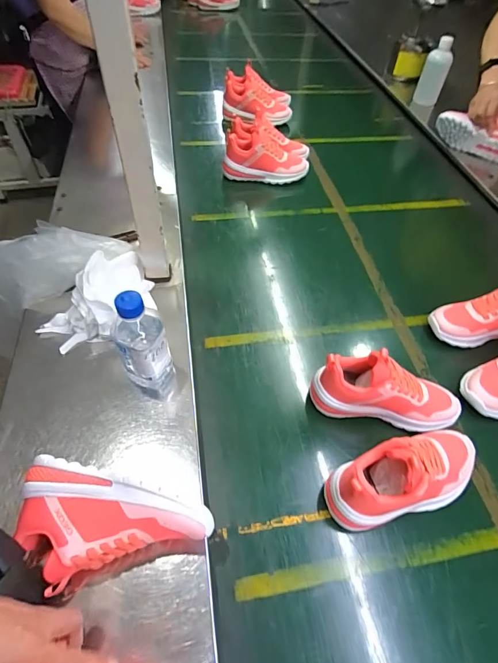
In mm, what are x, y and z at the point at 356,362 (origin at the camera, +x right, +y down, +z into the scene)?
(155, 45, 540)

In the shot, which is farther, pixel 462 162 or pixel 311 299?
pixel 462 162

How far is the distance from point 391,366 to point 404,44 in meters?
1.299

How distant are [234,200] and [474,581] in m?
0.905

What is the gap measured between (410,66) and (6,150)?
5.759 feet

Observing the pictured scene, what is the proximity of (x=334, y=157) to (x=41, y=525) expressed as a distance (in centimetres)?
149.3

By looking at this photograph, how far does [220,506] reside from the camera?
1.566 ft

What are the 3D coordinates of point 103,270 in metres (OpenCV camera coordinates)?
(-0.239, -0.099, 0.610)

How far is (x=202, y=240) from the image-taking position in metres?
0.803

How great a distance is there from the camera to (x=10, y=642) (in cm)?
27.6

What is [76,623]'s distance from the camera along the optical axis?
33.1cm

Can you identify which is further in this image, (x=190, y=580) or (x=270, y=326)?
(x=270, y=326)

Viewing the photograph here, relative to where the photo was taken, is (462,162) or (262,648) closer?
(262,648)

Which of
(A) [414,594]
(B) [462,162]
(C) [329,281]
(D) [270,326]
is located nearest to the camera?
(A) [414,594]

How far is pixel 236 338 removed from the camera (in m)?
0.641

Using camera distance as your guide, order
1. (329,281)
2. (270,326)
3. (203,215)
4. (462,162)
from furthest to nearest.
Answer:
1. (462,162)
2. (203,215)
3. (329,281)
4. (270,326)

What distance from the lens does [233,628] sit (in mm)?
402

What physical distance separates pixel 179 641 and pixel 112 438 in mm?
241

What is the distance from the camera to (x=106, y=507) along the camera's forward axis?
38.2 cm

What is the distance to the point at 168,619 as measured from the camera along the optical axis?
384mm

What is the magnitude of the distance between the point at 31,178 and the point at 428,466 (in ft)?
6.919

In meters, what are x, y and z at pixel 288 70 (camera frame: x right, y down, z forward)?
(0.157, -1.041, 1.485)

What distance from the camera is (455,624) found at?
1.365 ft
